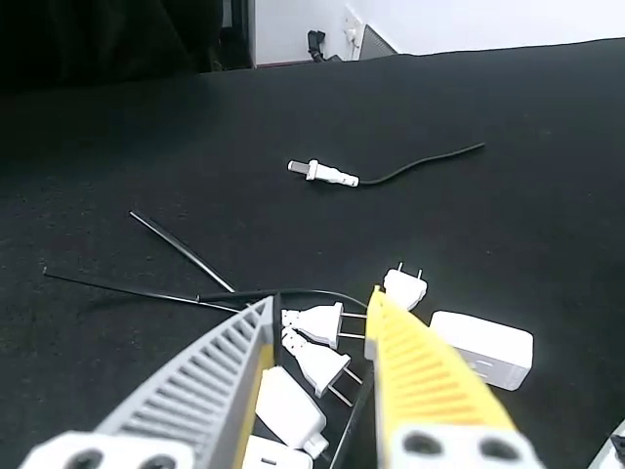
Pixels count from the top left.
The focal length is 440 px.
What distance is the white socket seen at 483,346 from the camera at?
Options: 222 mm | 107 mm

222 mm

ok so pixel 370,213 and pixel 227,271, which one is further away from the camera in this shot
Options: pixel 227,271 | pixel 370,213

pixel 370,213

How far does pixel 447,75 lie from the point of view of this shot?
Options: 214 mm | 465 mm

465 mm

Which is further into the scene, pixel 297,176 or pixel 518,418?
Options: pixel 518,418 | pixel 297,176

pixel 297,176

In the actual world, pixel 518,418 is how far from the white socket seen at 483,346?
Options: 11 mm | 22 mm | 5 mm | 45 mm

45 mm

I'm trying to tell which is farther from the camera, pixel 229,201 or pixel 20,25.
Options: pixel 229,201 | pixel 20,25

pixel 20,25

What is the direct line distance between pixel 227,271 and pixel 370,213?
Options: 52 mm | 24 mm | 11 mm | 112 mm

112 mm

